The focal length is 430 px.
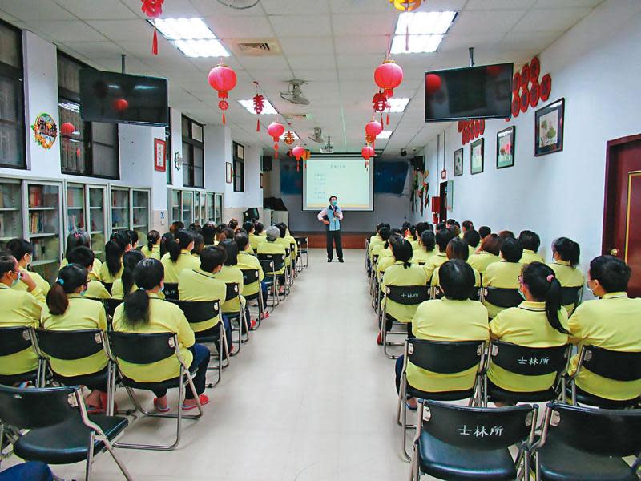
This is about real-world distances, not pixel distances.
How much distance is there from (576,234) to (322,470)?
11.4 ft

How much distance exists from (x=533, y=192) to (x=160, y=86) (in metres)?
4.67

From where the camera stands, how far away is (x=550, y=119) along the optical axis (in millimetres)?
4859

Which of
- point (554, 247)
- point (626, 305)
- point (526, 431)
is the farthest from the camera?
point (554, 247)

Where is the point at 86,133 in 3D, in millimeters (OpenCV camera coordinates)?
(-3377, -1541, 6238)

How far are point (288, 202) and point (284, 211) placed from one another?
3.48ft

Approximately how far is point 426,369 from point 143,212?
21.0 feet

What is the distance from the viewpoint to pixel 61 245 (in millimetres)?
5051

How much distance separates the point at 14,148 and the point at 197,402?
3763 mm

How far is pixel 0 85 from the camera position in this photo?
4.51m

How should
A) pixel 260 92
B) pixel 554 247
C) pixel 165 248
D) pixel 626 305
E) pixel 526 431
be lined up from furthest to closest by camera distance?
pixel 260 92
pixel 165 248
pixel 554 247
pixel 626 305
pixel 526 431

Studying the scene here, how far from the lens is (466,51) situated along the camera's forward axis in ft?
16.8

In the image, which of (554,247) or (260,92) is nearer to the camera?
(554,247)

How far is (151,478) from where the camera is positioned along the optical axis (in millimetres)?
2244

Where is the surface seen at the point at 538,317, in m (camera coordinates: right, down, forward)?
(1.12, 0.39, 2.22)

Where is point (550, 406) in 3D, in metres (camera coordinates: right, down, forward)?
(0.83, 0.60, 1.57)

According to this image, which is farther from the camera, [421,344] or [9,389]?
[421,344]

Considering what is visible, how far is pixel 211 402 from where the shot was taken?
3.11 metres

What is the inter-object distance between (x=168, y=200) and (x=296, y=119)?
3231 millimetres

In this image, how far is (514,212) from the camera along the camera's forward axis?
19.5ft

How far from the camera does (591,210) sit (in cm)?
407

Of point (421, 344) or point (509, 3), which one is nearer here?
point (421, 344)

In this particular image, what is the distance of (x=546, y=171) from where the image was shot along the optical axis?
5004 mm
